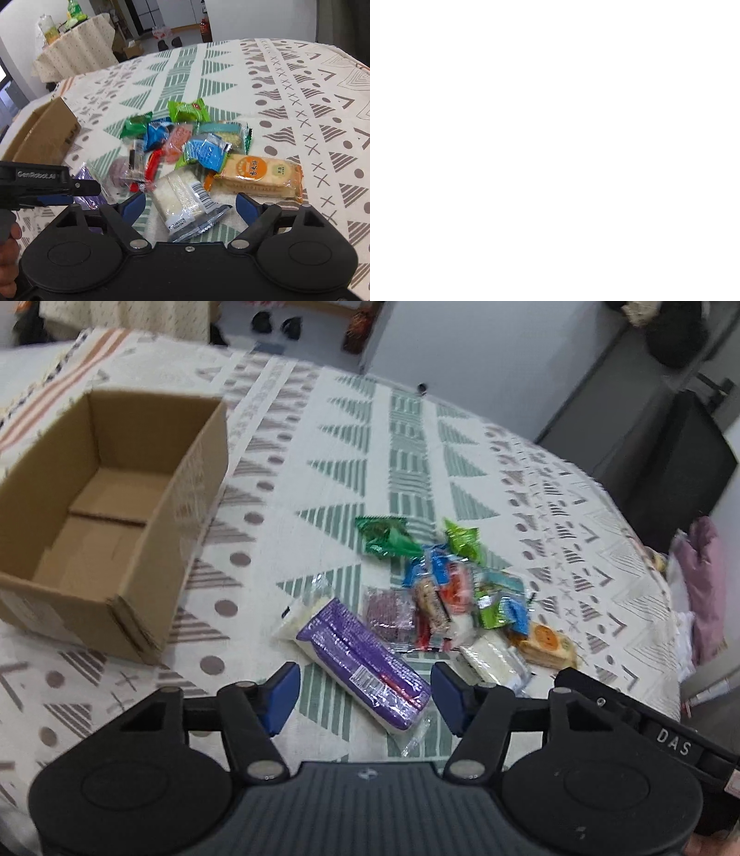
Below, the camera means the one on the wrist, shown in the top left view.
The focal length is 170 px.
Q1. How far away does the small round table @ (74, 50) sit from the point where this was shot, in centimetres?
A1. 63

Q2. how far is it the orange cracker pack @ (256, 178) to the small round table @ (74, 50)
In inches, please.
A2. 39

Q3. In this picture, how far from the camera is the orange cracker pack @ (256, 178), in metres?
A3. 0.15

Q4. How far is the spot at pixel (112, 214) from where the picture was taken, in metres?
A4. 0.08

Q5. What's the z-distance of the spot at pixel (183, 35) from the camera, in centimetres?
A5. 197

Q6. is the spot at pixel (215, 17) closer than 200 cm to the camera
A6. Yes

